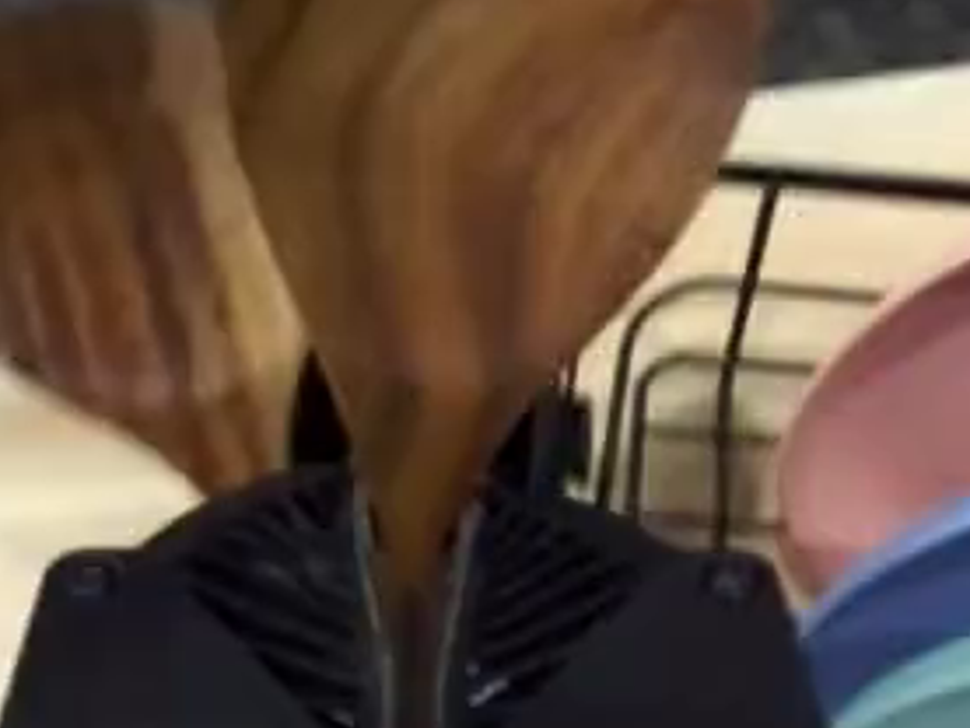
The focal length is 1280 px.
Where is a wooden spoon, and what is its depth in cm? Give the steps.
Location: (82, 211)
Edges: (28, 11), (156, 451)
Span in the image = √((156 - 28)² + (451 - 11)²) = 458 px
True span ≈ 7.9 cm
Depth = focal length · true span / span in the image = 1280 · 7.9 / 458 = 22.1 cm
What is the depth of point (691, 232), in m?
0.438
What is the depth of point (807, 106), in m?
0.459
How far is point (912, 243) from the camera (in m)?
0.431
